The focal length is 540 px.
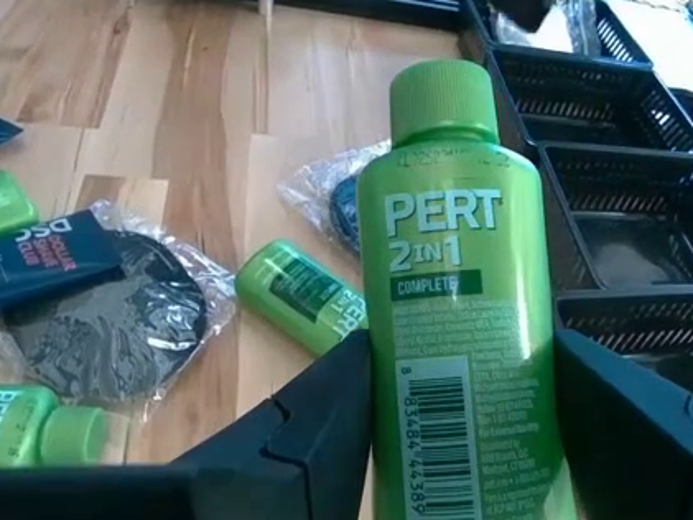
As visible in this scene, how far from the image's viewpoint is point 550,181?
0.31 metres

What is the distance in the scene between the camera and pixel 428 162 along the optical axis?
96mm

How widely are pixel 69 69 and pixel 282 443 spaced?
1.254 feet

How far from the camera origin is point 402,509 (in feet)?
0.30

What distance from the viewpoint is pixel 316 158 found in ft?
1.18

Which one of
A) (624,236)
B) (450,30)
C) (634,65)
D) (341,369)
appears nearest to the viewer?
(341,369)

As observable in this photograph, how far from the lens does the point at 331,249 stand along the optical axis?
0.32 meters

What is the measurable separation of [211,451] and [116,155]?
30.7cm

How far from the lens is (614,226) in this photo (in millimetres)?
367

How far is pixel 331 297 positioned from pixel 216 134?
0.513 ft

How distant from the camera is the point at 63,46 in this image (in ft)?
1.27

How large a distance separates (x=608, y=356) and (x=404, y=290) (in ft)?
0.12

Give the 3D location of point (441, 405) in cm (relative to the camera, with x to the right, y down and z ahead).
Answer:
(1.6, 2.4, 8.9)

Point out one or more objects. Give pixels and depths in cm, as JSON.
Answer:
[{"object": "green Pert bottle", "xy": [448, 290], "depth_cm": 9.1}, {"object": "barcode", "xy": [448, 438], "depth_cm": 8.8}]

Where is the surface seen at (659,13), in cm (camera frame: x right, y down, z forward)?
(173.0, -136.9, 273.8)

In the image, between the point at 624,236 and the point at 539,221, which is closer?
the point at 539,221

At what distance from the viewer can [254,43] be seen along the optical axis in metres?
0.43

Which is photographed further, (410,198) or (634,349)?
(634,349)
